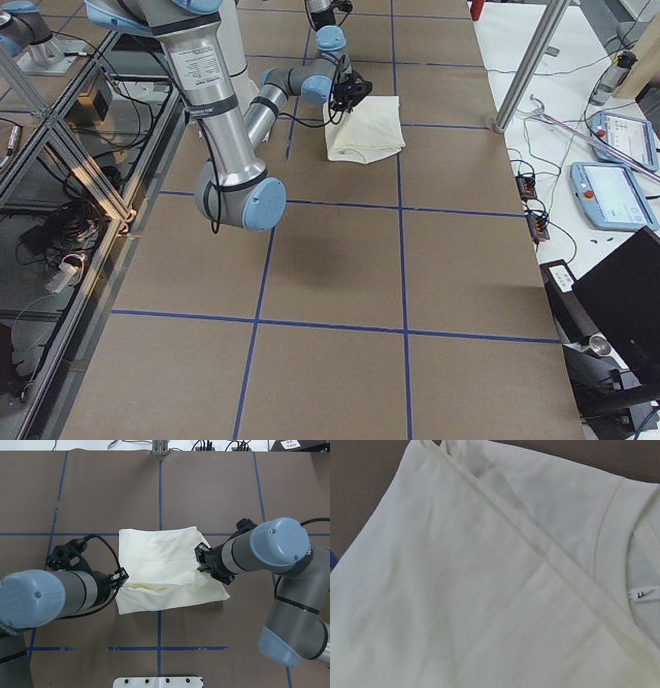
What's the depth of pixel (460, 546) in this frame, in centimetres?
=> 31.8 centimetres
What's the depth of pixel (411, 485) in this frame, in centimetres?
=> 32.6 centimetres
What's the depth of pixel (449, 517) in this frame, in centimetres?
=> 31.8 centimetres
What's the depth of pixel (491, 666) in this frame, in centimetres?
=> 32.1 centimetres
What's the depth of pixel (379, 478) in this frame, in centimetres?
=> 33.9 centimetres
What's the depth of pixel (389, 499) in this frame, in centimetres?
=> 33.5 centimetres
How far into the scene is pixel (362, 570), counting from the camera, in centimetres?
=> 35.0 centimetres
